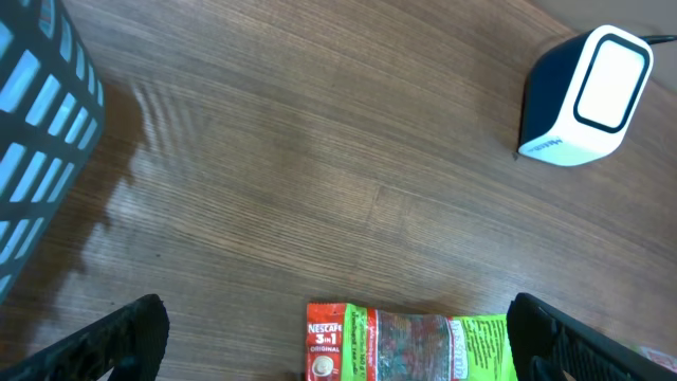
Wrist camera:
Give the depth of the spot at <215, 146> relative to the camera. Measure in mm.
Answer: 290
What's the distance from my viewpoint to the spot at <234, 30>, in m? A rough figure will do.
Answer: 0.31
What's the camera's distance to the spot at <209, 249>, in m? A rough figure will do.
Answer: 0.28
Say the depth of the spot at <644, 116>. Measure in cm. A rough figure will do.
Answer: 46
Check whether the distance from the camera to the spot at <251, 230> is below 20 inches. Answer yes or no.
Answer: Yes.
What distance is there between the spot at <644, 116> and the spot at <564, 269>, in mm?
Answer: 254
